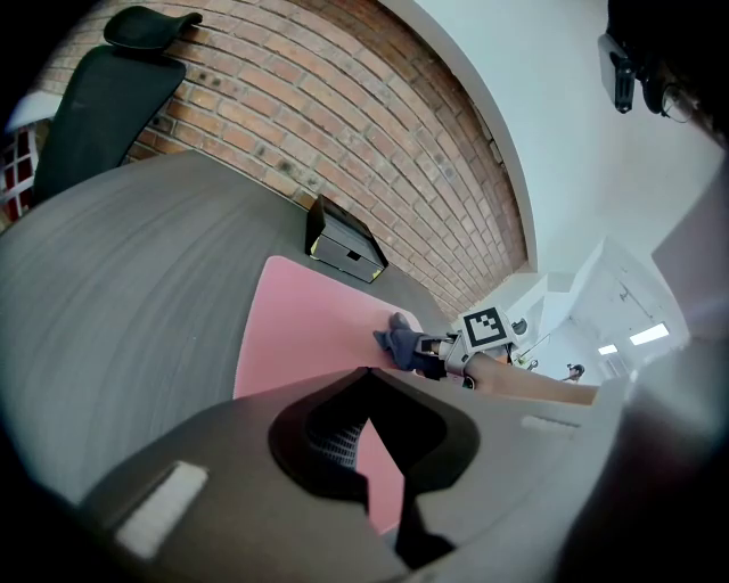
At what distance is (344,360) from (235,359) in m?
0.142

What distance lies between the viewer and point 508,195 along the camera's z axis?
65.3 centimetres

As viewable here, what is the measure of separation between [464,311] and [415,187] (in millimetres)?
1114

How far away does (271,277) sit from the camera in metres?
0.244

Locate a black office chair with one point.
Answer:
(107, 98)

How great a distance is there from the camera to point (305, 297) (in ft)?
0.882

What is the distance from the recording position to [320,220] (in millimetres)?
365

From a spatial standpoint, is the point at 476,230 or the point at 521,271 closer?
the point at 476,230

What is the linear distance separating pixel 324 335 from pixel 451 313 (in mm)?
1257

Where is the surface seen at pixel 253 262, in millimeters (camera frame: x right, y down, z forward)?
(-178, -40, 238)

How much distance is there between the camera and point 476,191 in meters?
0.620

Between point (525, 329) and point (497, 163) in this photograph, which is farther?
point (525, 329)

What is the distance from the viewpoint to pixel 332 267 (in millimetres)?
398

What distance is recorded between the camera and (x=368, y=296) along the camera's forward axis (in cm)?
41.8

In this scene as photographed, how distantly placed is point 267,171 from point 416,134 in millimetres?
491

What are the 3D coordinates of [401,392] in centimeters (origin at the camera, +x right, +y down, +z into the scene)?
(1.7, 5.1, 7.5)

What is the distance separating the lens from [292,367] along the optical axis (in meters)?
0.175

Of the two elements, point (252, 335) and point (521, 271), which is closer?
point (252, 335)
